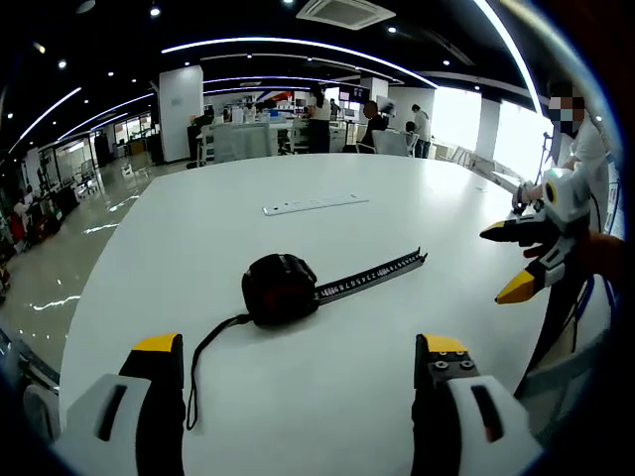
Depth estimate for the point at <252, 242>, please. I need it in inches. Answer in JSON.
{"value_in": 15.4}
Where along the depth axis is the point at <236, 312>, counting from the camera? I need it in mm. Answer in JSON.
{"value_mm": 261}
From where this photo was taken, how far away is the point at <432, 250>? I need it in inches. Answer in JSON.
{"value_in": 15.4}
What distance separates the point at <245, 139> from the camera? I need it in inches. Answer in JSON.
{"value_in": 56.0}
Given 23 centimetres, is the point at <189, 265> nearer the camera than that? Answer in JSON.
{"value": false}
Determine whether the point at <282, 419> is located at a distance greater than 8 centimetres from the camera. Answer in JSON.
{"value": true}
